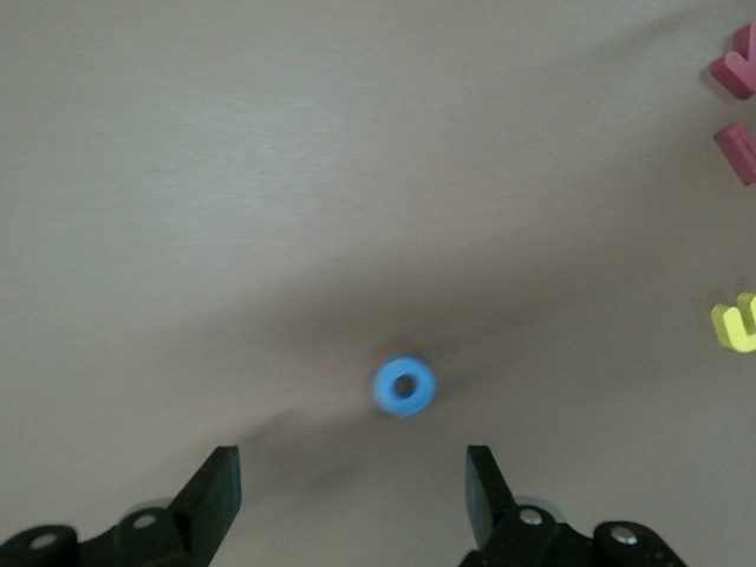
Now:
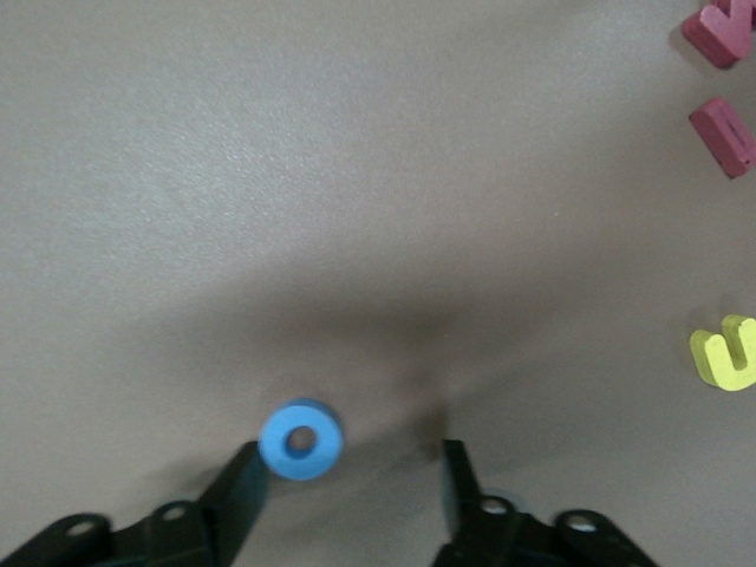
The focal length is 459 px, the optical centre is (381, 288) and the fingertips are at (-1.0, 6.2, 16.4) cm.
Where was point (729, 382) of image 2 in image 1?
[742, 345]
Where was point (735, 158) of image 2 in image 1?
[750, 170]
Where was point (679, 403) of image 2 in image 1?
[701, 362]
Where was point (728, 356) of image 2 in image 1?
[742, 324]
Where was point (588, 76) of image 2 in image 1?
[635, 106]
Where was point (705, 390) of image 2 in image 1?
[722, 352]
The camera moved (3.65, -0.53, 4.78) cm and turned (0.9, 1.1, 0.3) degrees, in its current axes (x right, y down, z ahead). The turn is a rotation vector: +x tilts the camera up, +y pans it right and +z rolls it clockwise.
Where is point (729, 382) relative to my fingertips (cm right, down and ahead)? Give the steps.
Match in image 1: (742, 345)
Lens distortion: small
With the camera's turn undone = (742, 345) rotated by (-0.9, -1.1, -0.3) degrees = (729, 350)
Parallax in y = 350 - 382 = -32 px
Pixels from centre = 350 - 288 = 62 px
Depth = (focal length · move down - pixels from centre · move ahead) / parallax = (459 · (-0.53) - 62 · 4.78) / (-32) = (-243.27 - 296.36) / (-32) = -539.63 / (-32) = 16.9 cm
Right of the camera ≈ 13.0 cm
Down from the camera ≈ 3.5 cm
From the fingertips = (right, down, depth) - fingertips = (13.0, 3.5, 16.9) - (-1.0, 6.2, 16.4) = (14.0, -2.7, 0.5) cm
Would closing now pinch that exact spot? no
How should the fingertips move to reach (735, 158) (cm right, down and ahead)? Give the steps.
Match in image 1: (750, 170)
Lens distortion: small
With the camera's turn undone = (750, 170) rotated by (-0.9, -1.1, -0.3) degrees = (734, 177)
Parallax in y = 177 - 158 = 19 px
Pixels from centre = 177 - 288 = -111 px
Depth = (focal length · move down - pixels from centre · move ahead) / parallax = (459 · (-0.53) - (-111) · 4.78) / 19 = (-243.27 - (-530.58)) / 19 = 287.31 / 19 = 15.1 cm
Right of the camera = (x - centre x) · depth / focal length = (735 - 381) · 15.1 / 459 = 11.6 cm
Down from the camera = (y - centre y) · depth / focal length = (158 - 288) · 15.1 / 459 = -4.3 cm
From the fingertips = (right, down, depth) - fingertips = (11.6, -4.3, 15.1) - (-1.0, 6.2, 16.4) = (12.6, -10.5, -1.3) cm
Would closing now pinch that exact spot? no
